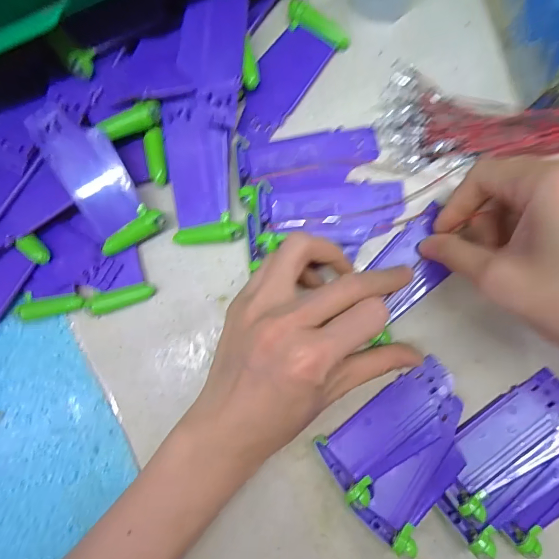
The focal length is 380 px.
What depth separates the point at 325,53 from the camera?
9.59 inches

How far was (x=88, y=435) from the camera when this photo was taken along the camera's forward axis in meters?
0.246

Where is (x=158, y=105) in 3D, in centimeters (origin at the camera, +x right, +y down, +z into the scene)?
(-7.3, -10.5, 23.4)

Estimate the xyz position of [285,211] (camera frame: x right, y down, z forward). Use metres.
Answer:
(0.004, -0.042, 0.233)

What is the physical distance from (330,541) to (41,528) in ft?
0.596

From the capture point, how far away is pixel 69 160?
0.232 meters

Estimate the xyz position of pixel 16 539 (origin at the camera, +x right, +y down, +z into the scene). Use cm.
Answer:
(-16.6, 16.4, 24.6)

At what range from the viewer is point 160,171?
9.63 inches

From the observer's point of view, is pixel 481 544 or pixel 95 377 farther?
pixel 95 377

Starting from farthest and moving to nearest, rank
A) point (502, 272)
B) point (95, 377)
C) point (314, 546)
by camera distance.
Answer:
point (95, 377), point (314, 546), point (502, 272)

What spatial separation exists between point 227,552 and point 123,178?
0.773 feet

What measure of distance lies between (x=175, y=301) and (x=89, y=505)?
0.137 meters

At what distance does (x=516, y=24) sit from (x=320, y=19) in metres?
0.114

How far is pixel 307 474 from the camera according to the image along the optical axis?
0.231 m

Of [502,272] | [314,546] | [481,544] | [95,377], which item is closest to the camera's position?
[502,272]

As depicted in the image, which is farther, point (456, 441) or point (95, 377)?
point (95, 377)

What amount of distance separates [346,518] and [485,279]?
164 mm

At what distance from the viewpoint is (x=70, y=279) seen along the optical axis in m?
0.247

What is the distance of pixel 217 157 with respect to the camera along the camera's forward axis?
235mm

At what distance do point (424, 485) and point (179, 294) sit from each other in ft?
0.609

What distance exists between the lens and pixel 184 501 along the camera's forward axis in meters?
0.197

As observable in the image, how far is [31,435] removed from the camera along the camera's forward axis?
0.248 meters
